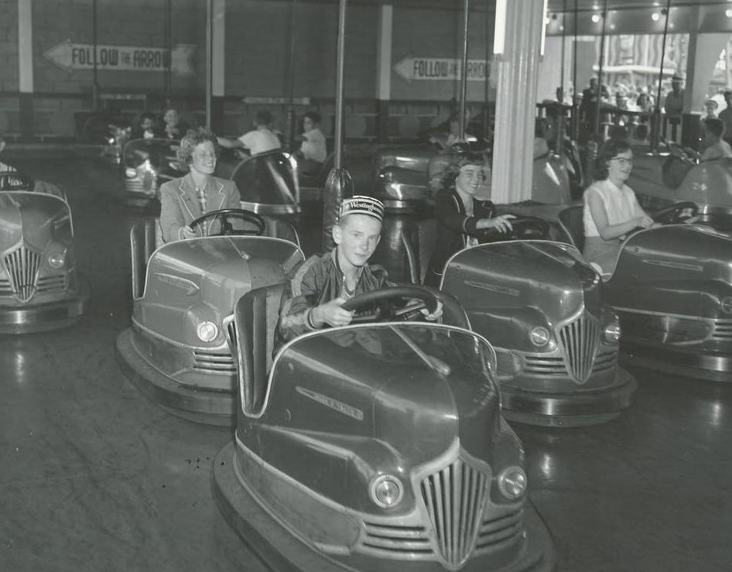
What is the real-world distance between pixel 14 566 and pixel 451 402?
1112 millimetres

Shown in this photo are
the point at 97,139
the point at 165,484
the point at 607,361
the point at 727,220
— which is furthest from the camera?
the point at 97,139

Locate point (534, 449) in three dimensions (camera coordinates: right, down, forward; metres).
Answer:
(0.56, 0.54, 3.62)

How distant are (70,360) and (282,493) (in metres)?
2.19

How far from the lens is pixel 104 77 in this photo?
55.2 feet

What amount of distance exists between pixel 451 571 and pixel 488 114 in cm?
989

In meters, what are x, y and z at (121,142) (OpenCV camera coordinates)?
(-2.97, -1.74, 13.30)

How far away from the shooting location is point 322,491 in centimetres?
250

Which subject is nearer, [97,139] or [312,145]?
[312,145]

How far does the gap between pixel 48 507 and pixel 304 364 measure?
35.6 inches

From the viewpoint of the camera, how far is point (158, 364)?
4070mm

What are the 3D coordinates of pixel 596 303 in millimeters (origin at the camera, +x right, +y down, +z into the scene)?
(836, 62, 3969)

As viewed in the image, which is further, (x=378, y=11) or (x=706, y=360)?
(x=378, y=11)

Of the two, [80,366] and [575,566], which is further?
[80,366]

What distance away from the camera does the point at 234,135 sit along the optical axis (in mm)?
17411

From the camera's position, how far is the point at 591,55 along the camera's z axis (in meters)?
23.0

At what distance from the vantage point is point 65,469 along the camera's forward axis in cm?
328

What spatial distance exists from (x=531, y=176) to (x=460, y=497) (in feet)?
15.6

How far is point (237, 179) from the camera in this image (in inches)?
323

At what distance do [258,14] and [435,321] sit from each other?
1575 centimetres

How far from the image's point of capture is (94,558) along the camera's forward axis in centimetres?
265

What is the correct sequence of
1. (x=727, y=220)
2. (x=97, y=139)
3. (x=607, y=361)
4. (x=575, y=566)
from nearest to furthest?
(x=575, y=566)
(x=607, y=361)
(x=727, y=220)
(x=97, y=139)

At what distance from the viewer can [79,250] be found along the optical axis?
23.8 feet
